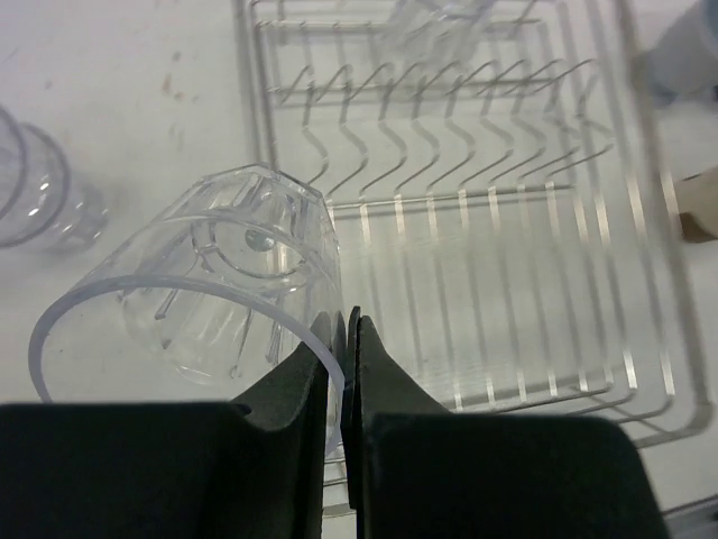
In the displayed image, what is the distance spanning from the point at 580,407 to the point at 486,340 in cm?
11.5

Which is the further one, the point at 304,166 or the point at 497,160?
the point at 497,160

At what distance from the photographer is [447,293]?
1.334 feet

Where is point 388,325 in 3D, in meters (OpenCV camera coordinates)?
(0.020, 0.047, 0.394)

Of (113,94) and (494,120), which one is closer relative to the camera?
(113,94)

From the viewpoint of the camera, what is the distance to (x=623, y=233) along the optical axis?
447mm

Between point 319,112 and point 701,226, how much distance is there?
38.5 cm

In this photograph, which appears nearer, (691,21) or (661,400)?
(691,21)

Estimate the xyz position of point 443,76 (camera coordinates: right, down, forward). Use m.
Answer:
(0.077, -0.194, 0.430)

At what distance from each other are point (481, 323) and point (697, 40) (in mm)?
320

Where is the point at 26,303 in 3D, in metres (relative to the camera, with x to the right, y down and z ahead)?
(-0.271, 0.024, 0.344)

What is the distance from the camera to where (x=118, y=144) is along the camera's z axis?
37.0 cm

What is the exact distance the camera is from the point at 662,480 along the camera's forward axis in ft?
1.40

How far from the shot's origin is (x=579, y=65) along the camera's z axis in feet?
1.50

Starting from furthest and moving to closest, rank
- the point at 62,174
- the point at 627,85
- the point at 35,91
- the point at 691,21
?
the point at 627,85 → the point at 691,21 → the point at 35,91 → the point at 62,174

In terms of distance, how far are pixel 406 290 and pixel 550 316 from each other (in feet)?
0.48

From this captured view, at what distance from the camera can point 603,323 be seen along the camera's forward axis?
431 mm

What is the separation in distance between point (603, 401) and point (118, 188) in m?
0.49

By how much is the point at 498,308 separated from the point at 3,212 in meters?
0.38

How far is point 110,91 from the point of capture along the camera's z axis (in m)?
0.37

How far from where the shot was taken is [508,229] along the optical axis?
0.42m

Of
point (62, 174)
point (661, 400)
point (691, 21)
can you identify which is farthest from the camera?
point (661, 400)

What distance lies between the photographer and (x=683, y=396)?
44.0 cm
